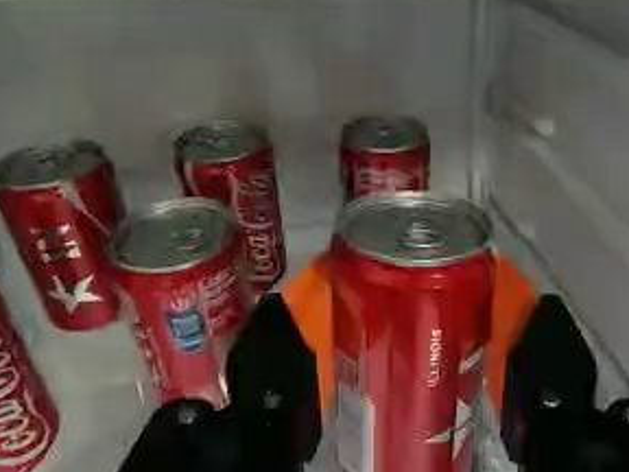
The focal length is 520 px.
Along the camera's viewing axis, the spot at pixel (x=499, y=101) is 37.4 centimetres out.
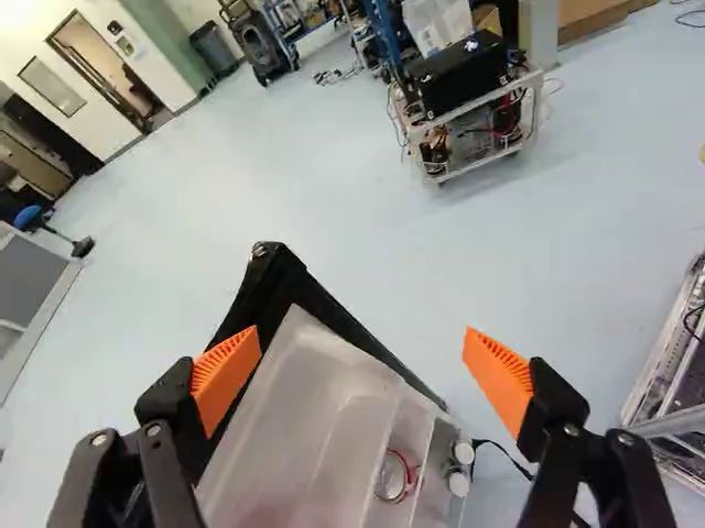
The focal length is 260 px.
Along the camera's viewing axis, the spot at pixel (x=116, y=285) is 227.5 centimetres out.
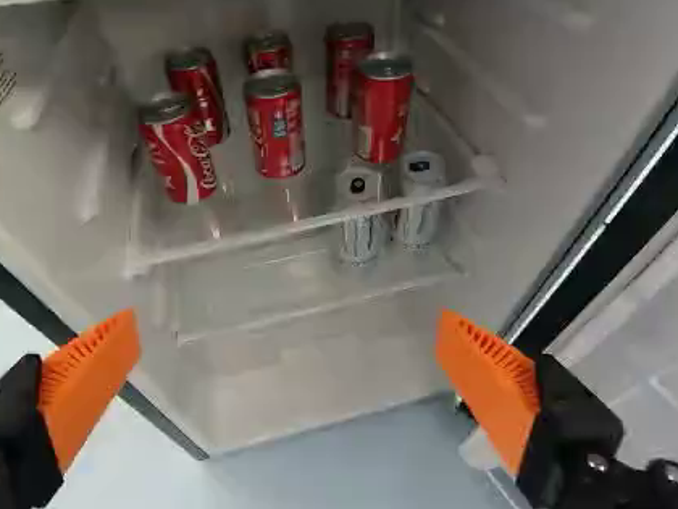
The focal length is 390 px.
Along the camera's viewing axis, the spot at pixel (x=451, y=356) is 18.0 centimetres out.
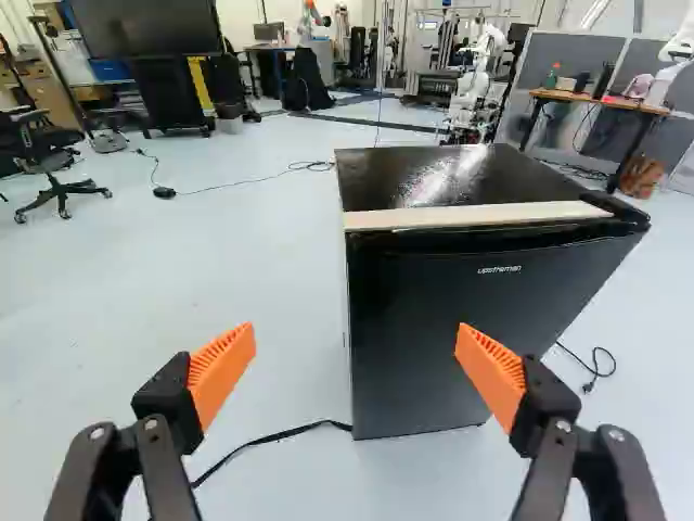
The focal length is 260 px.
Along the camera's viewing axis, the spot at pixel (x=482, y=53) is 209.8 centimetres out.
